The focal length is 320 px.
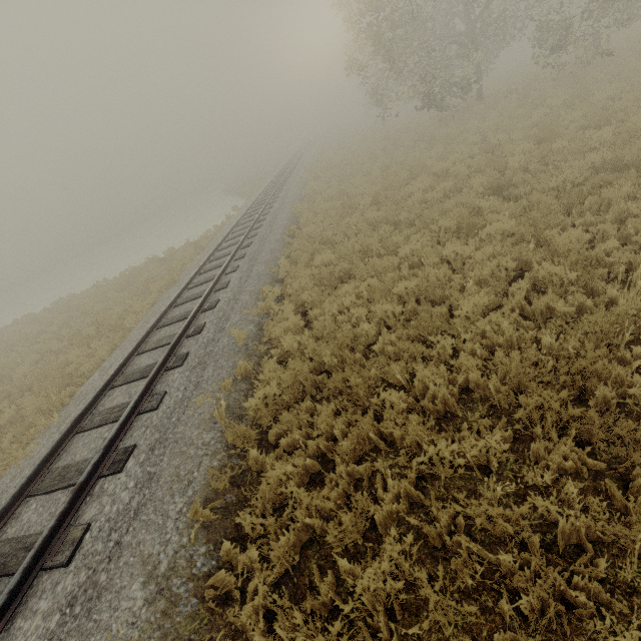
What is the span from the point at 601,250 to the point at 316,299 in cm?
539

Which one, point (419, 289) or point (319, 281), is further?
point (319, 281)

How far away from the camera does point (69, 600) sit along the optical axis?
362cm

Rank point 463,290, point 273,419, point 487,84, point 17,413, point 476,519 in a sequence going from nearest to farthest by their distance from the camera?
point 476,519
point 273,419
point 463,290
point 17,413
point 487,84

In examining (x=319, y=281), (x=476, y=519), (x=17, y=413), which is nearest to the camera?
(x=476, y=519)

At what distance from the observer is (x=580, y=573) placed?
2578 millimetres

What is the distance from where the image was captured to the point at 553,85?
54.0 ft

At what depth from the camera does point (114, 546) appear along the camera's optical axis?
4.06 metres

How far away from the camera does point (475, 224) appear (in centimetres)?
755

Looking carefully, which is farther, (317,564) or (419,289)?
(419,289)

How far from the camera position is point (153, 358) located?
313 inches

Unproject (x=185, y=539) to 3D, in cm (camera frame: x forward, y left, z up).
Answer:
(387, 163, -264)

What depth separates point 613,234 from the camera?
18.7 ft

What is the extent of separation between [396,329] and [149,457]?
4.76 m

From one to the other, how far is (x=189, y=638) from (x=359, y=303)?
5.66m

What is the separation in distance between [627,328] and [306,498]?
4385mm

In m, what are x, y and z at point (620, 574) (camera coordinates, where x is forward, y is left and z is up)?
(2.61, -2.44, -2.07)

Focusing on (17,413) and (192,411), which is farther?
(17,413)

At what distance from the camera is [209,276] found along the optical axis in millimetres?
11633

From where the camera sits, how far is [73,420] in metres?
6.47

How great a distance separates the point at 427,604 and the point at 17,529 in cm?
593

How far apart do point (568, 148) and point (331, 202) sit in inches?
334

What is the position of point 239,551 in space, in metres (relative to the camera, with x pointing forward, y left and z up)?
(3.87, 0.97, -2.79)
